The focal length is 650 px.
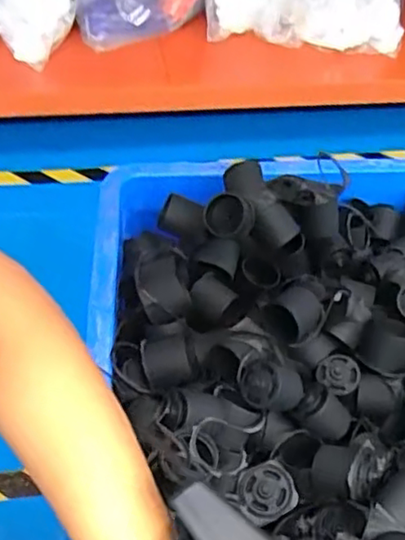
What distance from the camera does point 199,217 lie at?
48.7cm

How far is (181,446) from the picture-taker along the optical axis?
384mm

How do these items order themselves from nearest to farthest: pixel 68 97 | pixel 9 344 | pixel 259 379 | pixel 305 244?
1. pixel 9 344
2. pixel 259 379
3. pixel 305 244
4. pixel 68 97

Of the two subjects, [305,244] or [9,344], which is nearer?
[9,344]

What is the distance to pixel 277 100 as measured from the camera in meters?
1.662

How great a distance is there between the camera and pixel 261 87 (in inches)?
65.18

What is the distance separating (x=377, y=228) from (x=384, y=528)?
304 millimetres

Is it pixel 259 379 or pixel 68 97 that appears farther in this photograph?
pixel 68 97

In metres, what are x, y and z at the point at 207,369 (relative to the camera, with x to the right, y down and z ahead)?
(0.004, 0.068, 0.434)

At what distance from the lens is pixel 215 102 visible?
1.668 metres

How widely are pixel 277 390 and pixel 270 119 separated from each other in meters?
1.443

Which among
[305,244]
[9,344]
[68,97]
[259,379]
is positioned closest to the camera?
[9,344]

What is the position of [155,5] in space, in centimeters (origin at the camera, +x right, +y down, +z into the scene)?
(-11.4, -64.7, 168.1)

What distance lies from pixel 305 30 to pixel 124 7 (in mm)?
467

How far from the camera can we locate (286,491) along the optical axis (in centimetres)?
40.0

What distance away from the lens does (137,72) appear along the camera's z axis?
5.540ft

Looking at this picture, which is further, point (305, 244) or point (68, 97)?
point (68, 97)

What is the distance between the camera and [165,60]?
1698mm

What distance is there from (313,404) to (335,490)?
57mm

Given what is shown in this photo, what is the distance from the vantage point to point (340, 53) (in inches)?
69.07

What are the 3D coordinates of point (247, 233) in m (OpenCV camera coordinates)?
(0.033, -0.026, 0.485)

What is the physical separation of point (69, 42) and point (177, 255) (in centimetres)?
138.7

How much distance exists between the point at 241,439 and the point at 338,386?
8.3 centimetres
